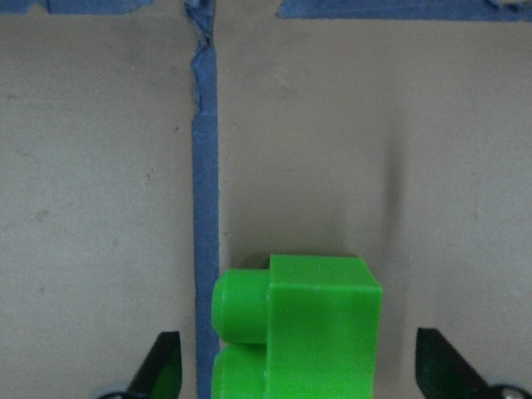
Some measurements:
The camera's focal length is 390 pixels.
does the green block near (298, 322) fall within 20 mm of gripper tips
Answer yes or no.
no
